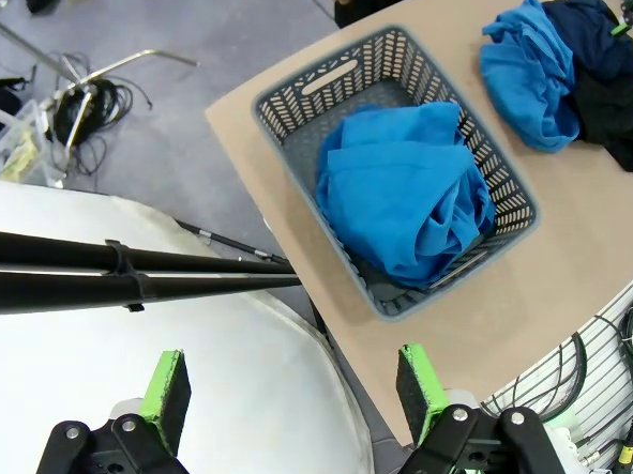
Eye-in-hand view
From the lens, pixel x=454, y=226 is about 36.7 cm away.
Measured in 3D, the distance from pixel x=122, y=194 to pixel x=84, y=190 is 23.7 cm.
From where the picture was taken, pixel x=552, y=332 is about 48.8 cm away.
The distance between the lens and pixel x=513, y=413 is 9.3 cm.
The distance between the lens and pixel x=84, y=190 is 160.0 cm.
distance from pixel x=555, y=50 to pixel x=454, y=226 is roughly 31.3 cm
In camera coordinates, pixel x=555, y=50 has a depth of 41.6 cm.
